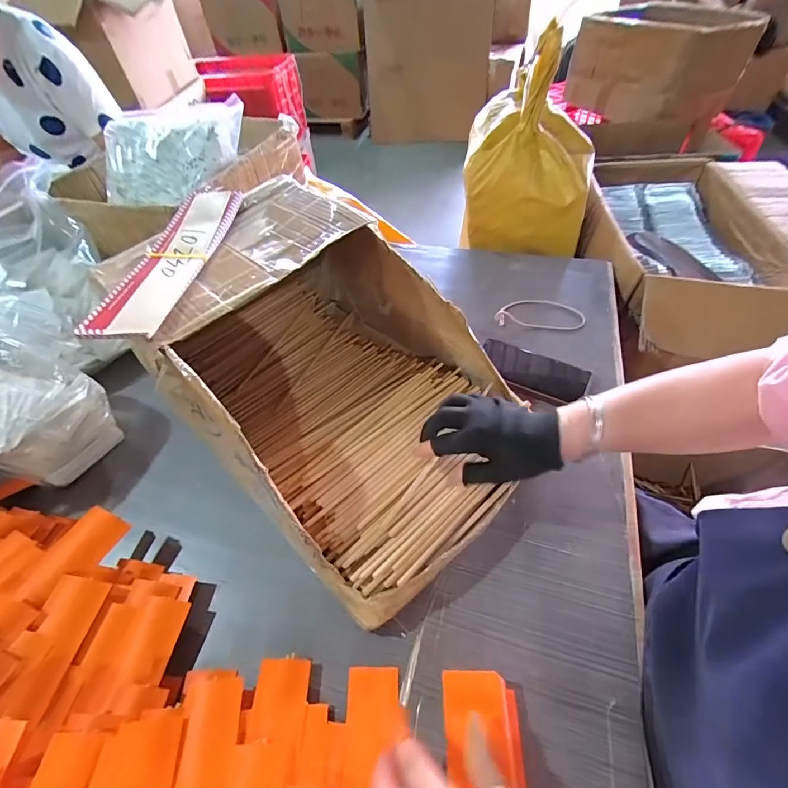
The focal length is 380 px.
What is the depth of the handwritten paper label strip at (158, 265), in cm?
44.5
